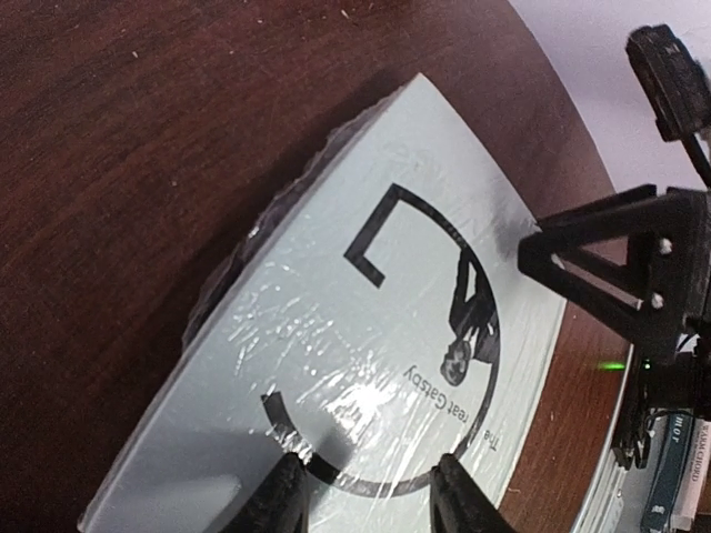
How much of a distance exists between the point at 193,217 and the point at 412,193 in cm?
7.7

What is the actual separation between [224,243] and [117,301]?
39 mm

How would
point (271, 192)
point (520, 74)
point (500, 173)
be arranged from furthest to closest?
point (520, 74) → point (500, 173) → point (271, 192)

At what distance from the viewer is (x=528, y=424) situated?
16.5 centimetres

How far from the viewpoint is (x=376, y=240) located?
0.398ft

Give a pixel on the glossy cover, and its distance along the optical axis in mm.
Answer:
(367, 299), 116 mm

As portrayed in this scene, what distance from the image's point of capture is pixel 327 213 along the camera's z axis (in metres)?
0.112

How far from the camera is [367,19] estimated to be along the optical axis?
16.6cm

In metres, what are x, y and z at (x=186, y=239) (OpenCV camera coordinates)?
(-0.055, -0.012, 0.107)

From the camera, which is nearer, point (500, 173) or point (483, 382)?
point (483, 382)

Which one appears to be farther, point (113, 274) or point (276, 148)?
point (276, 148)

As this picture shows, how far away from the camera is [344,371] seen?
0.354ft

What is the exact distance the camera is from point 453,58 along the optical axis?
20.4 cm

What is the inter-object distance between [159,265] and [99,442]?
0.186 feet

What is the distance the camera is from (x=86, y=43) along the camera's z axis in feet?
0.289

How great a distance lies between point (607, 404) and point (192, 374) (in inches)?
13.35

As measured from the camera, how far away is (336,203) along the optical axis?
11.5cm

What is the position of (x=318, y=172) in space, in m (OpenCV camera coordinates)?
(-0.017, -0.038, 0.130)
